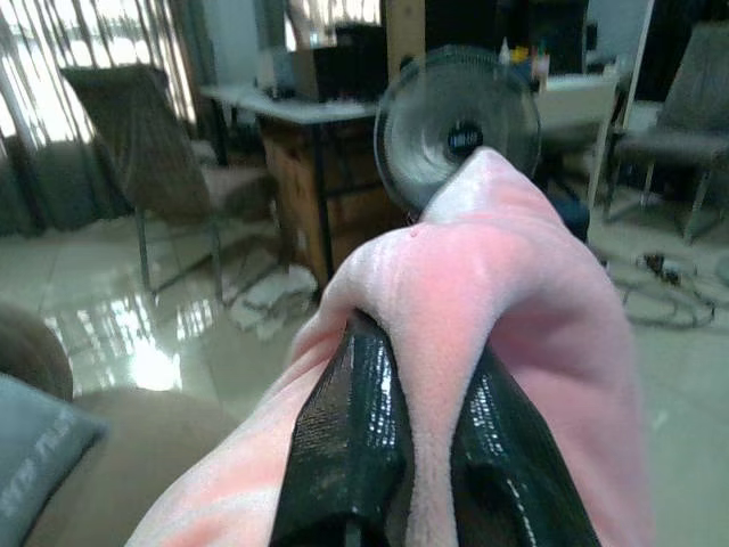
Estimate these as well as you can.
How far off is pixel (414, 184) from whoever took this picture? It's roughly 1178 mm from the lens.
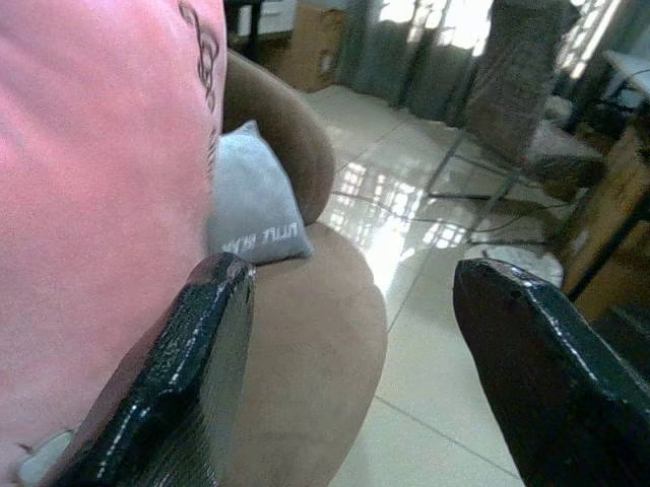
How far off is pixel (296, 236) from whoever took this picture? It's roughly 700 mm from the lens.
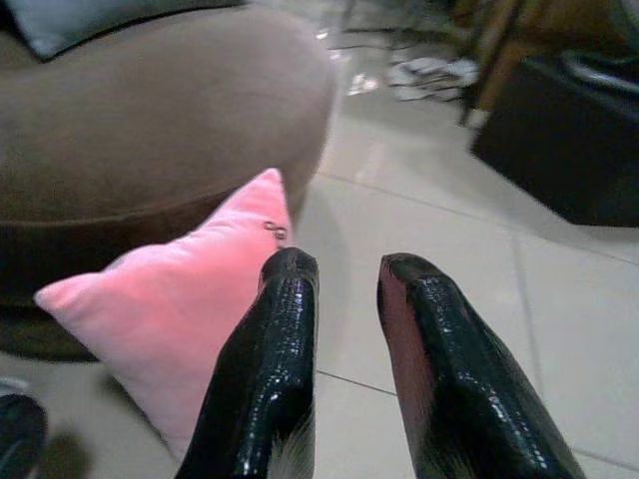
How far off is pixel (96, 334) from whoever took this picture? It's roughly 359 mm from the lens.
